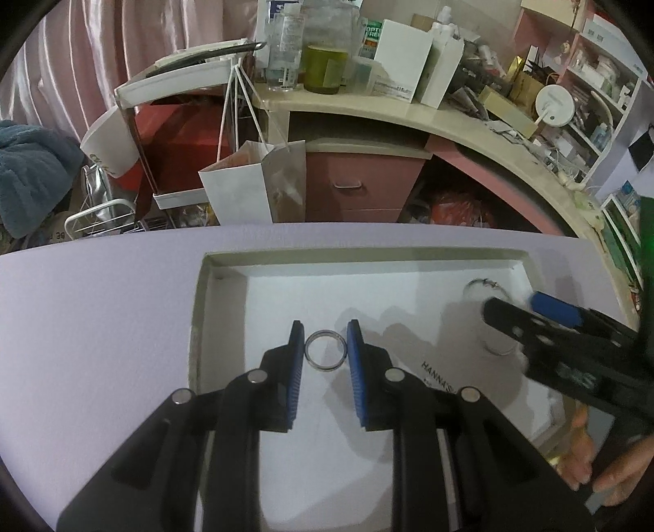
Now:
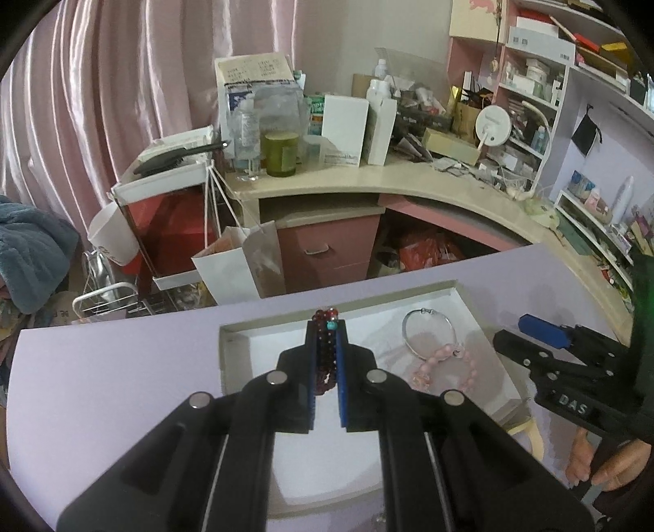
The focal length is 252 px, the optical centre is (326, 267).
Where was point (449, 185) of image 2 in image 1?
[503, 148]
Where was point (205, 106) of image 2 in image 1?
[242, 20]
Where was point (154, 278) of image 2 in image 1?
[155, 195]
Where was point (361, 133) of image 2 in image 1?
[420, 68]
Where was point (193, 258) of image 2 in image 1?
[200, 172]
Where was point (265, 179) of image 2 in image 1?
[301, 93]
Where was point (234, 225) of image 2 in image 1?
[256, 140]
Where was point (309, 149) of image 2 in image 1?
[358, 72]
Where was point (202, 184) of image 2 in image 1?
[224, 86]
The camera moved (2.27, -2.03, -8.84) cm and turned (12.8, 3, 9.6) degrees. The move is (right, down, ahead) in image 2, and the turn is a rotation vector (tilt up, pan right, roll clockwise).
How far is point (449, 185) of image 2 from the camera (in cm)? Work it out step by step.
Match in image 1: (503, 148)
Lens distortion: too large to triangulate
Depth by eye ≈ 64.3 cm
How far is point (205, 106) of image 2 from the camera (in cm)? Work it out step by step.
Match in image 1: (242, 20)
Lens distortion: too large to triangulate
Depth by eye ≈ 61.2 cm
